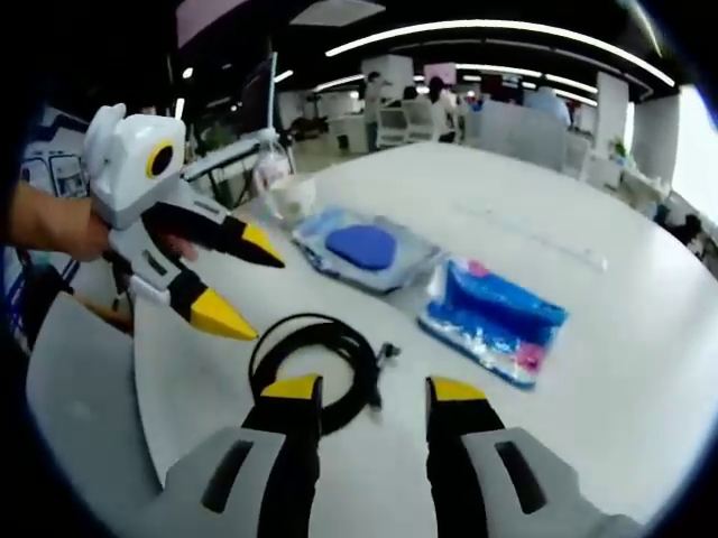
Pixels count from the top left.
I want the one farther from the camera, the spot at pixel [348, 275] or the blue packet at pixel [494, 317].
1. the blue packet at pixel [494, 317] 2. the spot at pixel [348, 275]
2
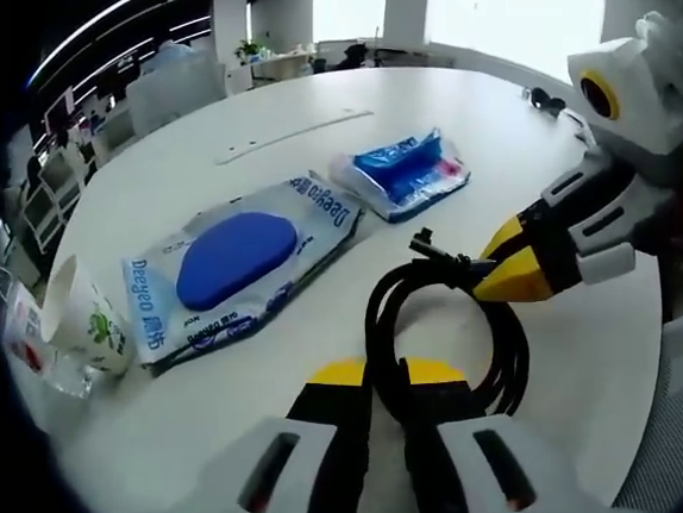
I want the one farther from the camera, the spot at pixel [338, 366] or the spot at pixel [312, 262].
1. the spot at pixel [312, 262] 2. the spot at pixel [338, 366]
1
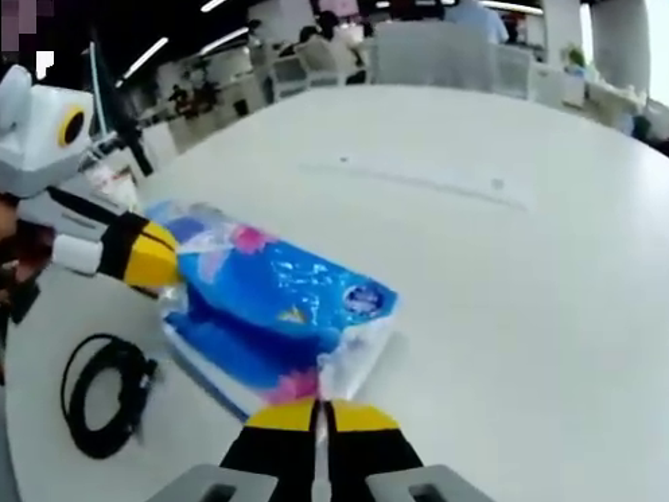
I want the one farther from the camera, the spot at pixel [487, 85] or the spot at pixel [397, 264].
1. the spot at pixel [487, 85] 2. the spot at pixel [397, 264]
1
